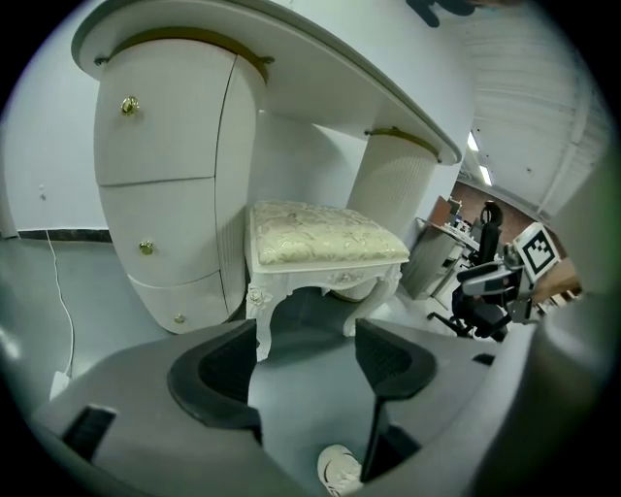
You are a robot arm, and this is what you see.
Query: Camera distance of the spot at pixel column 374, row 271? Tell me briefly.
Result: Depth: 31.1 centimetres.
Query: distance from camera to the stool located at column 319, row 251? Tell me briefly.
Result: I'd estimate 22.1 centimetres.
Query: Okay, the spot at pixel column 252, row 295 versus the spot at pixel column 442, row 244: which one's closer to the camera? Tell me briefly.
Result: The spot at pixel column 252, row 295 is in front.
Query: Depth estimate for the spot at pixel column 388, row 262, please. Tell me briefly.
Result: Looks like 30.5 centimetres.
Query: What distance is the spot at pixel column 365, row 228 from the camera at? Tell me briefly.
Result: It's roughly 33.4 centimetres from the lens.
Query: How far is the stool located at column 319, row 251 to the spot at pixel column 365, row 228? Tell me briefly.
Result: Around 17.0 centimetres.
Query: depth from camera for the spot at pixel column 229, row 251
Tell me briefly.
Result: 36.7 centimetres, roughly.
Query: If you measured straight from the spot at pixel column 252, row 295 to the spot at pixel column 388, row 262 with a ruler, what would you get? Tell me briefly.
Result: It comes to 28.3 centimetres.
